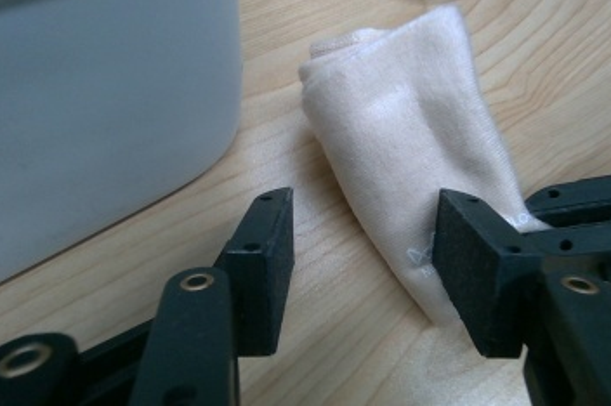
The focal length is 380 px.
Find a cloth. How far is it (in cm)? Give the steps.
Pixel: (401, 124)
Endpoints: (347, 197), (498, 136)
Apparent size = sqrt((498 - 347)^2 + (197 - 136)^2) = 163 px
Real size: about 4.5 cm
Depth = focal length * real size / apparent size = 380 * 4.5 / 163 = 10.5 cm
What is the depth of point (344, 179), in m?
0.111
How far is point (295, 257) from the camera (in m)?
0.118
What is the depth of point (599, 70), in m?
0.179
